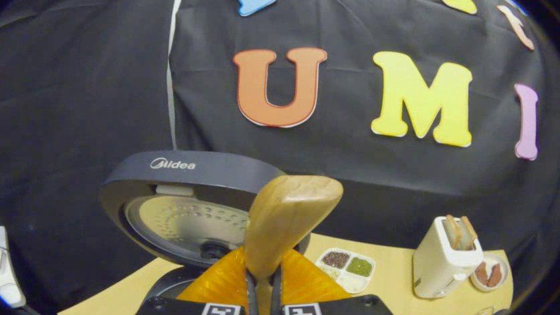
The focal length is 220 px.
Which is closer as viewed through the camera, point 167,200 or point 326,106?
point 167,200

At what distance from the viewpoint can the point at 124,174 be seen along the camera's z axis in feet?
0.464

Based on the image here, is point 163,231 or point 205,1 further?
point 205,1

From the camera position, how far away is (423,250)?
0.446 meters

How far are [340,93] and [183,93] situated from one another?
0.546m

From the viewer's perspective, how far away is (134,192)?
147 mm

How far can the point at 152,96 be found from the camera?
0.689 metres

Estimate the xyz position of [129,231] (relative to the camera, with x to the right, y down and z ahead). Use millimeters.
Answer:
(-177, 101, 196)

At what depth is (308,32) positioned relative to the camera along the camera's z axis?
591 millimetres

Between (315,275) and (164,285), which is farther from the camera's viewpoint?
(164,285)

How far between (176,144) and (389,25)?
92.7 cm

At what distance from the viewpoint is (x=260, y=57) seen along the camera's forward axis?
64.5cm

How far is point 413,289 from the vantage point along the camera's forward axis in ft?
1.212

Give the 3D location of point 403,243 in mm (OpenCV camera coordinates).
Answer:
(451, 338, 620)

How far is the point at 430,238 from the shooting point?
43.7cm

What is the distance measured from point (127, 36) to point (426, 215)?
1.337 meters

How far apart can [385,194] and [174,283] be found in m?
0.629
